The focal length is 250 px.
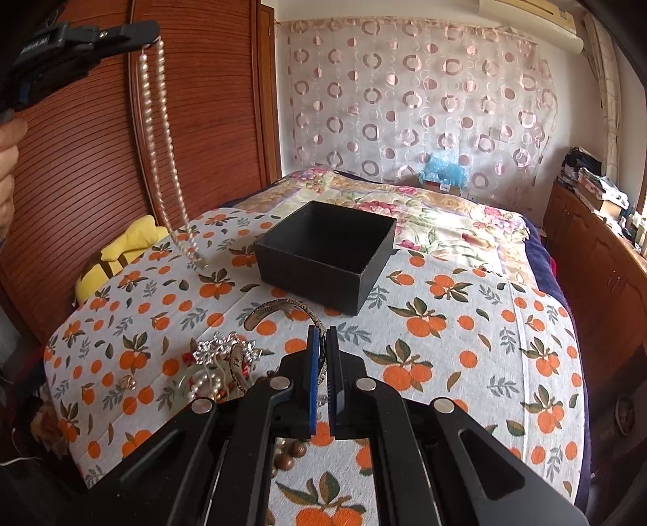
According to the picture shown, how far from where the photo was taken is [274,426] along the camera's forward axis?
0.064m

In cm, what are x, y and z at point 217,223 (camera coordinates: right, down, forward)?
(-19.9, -9.5, 43.8)

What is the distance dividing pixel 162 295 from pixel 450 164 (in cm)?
204.0

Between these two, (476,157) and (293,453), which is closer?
(293,453)

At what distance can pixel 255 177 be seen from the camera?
130.0 centimetres

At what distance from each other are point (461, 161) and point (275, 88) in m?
1.746

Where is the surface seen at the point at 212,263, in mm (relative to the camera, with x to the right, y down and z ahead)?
(-161, -14, 338)

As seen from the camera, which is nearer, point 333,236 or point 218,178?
point 333,236

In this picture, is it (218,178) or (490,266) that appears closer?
(490,266)

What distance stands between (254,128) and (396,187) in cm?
85.6

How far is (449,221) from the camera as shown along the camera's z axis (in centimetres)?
102.9

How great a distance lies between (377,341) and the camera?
0.230m

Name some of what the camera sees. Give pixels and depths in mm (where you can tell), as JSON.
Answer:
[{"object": "small gold ring", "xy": [127, 381]}, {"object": "pearl necklace", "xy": [165, 133]}, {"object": "black box", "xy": [326, 255], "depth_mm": 340}, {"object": "silver bangle", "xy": [282, 305]}, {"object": "orange-print cloth", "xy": [465, 324], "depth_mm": 237}]

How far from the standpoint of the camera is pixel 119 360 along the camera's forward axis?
0.202 meters

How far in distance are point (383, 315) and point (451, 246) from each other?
0.759 metres

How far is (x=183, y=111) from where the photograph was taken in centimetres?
73.5

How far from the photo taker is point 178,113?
2.364ft

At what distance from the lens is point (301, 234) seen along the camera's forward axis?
34.5 centimetres
